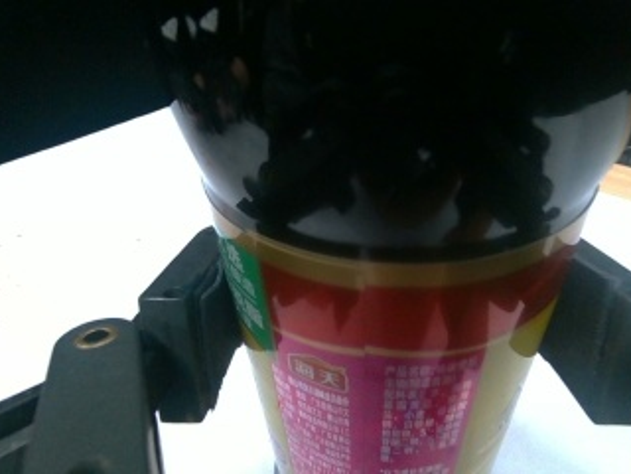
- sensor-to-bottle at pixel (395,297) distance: 2.0 in
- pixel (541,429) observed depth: 6.3 in
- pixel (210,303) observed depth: 2.9 in
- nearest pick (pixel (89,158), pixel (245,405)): Pixel (245,405)
